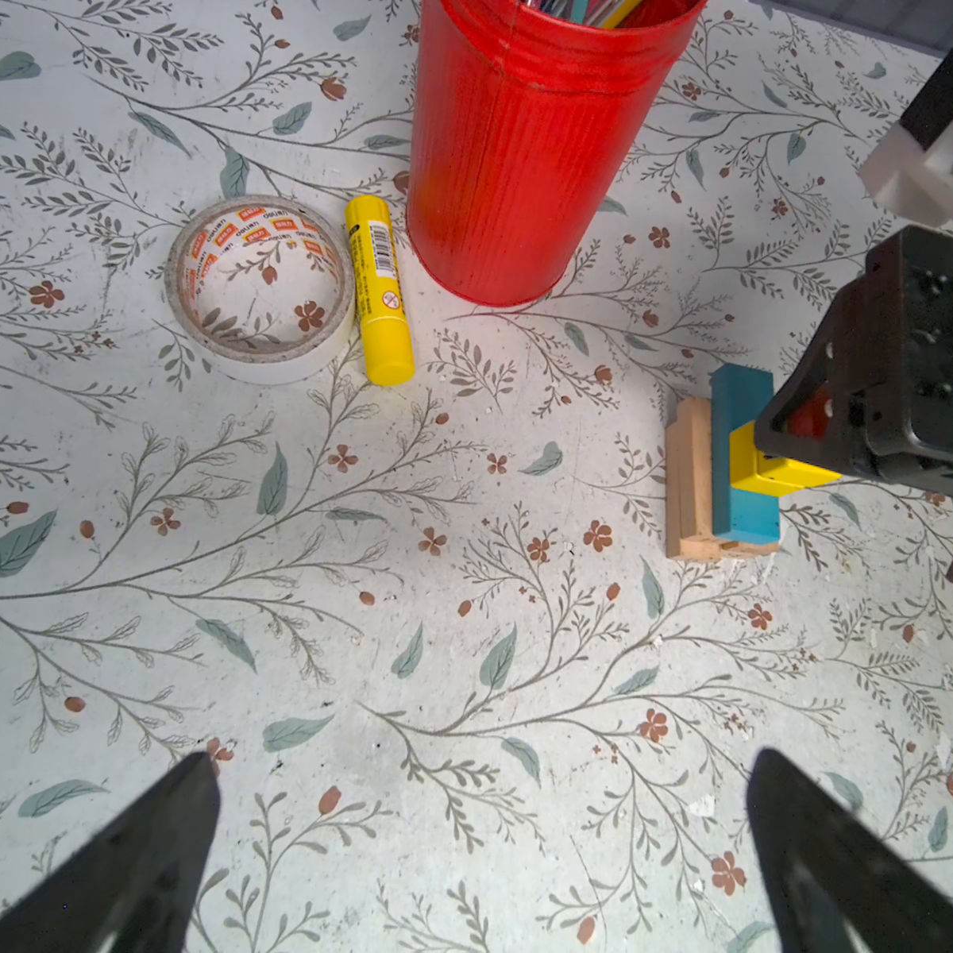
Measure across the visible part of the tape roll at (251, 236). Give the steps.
Real span ≈ 9.5 cm
Edge pixels: (259, 196), (259, 383)
Apparent span = 383 − 196 = 187 px
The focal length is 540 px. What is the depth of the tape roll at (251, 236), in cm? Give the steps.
Depth = focal length × real span / apparent span = 540 × 9.5 / 187 = 27.4 cm
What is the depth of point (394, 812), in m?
0.248
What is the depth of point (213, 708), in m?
0.243
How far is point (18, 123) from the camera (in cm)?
29.2
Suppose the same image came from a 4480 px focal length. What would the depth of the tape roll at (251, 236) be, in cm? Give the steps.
Depth = focal length × real span / apparent span = 4480 × 9.5 / 187 = 227.6 cm
